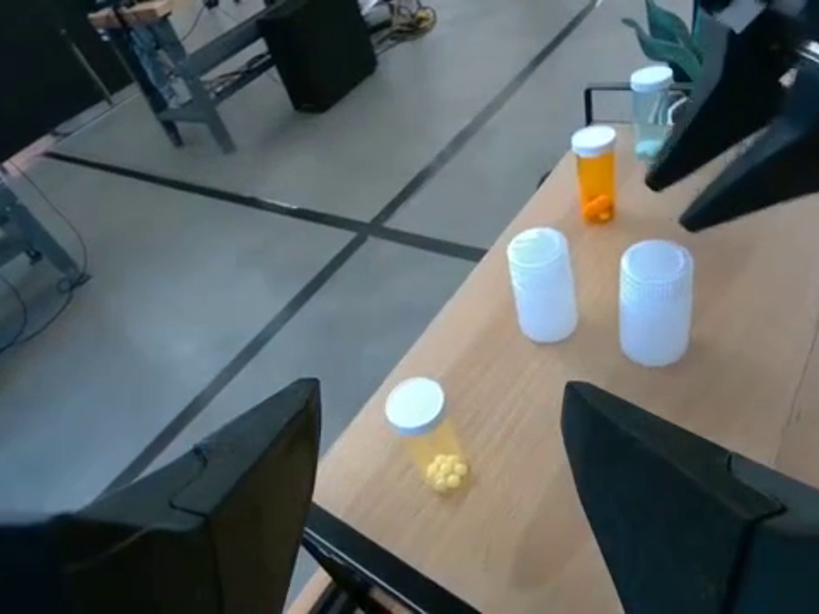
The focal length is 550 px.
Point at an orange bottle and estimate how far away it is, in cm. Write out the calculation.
Pixel: (594, 174)
Edge pixels: (594, 125), (594, 222)
Apparent span = 222 - 125 = 97 px
Actual span ≈ 6.6 cm
Depth = focal length * actual span / apparent span = 550 * 6.6 / 97 = 37.4 cm
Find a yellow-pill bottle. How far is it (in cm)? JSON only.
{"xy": [425, 434], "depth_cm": 23.7}
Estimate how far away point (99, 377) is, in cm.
213.2
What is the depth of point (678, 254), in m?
0.258
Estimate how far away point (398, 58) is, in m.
3.725
